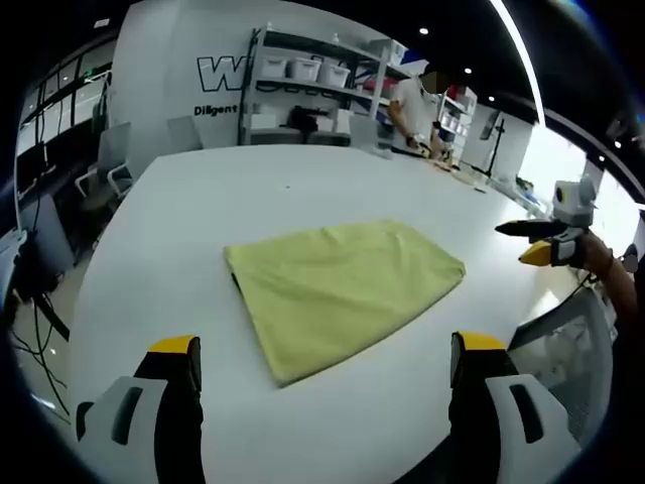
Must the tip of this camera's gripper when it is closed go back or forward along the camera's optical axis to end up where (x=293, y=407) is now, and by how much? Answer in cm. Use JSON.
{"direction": "forward", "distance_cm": 2.6}

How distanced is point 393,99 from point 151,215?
175.1 centimetres

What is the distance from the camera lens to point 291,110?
7.719ft

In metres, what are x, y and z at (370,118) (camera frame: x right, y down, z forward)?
(0.513, -1.464, 2.209)

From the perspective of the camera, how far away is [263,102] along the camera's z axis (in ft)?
6.945

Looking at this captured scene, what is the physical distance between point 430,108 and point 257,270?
1.795 metres

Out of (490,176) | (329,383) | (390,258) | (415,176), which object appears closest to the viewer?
(329,383)

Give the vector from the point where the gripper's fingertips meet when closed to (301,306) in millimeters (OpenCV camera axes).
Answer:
(-28, 28, 127)

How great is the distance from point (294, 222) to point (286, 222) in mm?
16

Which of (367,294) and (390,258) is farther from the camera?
(390,258)

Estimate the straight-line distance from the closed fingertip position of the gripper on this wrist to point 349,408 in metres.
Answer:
0.114

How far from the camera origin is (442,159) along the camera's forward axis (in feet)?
4.984

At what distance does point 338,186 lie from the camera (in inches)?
24.16

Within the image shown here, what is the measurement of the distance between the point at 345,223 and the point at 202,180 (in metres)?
0.427

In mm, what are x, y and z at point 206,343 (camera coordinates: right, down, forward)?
(-130, 109, 184)

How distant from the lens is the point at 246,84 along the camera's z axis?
1851 millimetres

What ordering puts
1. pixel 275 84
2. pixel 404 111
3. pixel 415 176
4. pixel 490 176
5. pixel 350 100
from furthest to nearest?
pixel 350 100 → pixel 275 84 → pixel 490 176 → pixel 404 111 → pixel 415 176

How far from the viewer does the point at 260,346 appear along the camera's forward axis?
0.199 metres

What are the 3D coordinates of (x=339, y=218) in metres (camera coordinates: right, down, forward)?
(0.025, -0.049, 0.449)

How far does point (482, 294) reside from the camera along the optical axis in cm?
31.2

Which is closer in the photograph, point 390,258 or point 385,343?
point 385,343

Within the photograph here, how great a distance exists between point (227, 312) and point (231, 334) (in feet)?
0.102

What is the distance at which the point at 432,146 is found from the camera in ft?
4.895

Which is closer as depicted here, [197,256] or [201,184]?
[197,256]

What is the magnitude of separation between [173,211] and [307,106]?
8.872ft

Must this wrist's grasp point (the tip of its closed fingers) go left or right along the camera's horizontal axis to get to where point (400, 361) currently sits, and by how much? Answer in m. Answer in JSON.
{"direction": "right", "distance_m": 0.085}

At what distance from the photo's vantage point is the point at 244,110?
2048 mm
